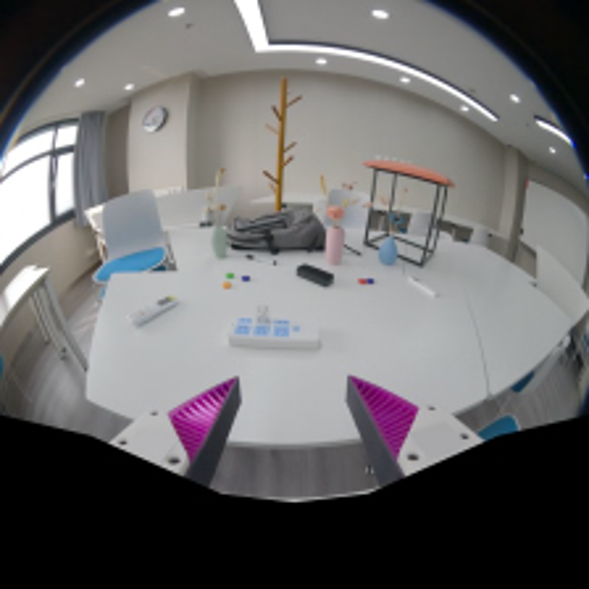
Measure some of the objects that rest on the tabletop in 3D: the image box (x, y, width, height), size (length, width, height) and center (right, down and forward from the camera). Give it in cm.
- white power strip: [229, 318, 92, 32], [20.6, 6.7, 3.3], [-4.9, 9.8, 53.8] cm

